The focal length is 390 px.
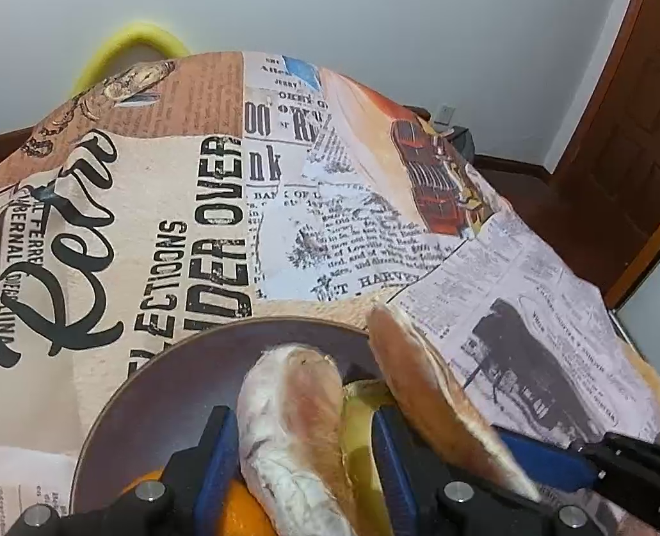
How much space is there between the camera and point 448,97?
157.3 cm

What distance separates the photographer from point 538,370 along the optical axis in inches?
9.05

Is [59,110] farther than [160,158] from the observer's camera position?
Yes

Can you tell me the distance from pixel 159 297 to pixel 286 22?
49.50 inches

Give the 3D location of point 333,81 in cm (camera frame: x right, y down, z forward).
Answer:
(0.7, -27.1, 52.6)

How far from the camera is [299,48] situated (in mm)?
1232

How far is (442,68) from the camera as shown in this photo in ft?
4.78

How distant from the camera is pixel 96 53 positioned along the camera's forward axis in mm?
960

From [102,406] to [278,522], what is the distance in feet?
0.36

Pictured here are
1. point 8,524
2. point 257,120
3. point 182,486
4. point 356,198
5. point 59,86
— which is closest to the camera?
point 182,486

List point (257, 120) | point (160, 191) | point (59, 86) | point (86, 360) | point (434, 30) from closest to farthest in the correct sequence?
point (86, 360) < point (160, 191) < point (257, 120) < point (59, 86) < point (434, 30)

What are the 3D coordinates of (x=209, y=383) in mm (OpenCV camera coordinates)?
(-53, 50, 162)

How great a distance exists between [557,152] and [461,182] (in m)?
1.99

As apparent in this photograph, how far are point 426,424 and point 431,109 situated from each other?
1.71m

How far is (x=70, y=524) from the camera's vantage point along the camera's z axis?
5.6 centimetres

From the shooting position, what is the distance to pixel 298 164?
0.39 meters

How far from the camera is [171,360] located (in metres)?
0.16

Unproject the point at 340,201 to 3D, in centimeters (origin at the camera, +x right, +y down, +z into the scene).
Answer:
(1.0, -6.1, 35.8)

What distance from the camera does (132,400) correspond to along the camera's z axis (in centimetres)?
14.4

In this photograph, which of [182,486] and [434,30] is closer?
[182,486]

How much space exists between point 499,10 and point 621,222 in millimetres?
1159

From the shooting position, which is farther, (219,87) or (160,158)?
(219,87)

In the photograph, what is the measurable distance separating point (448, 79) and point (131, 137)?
59.53 inches
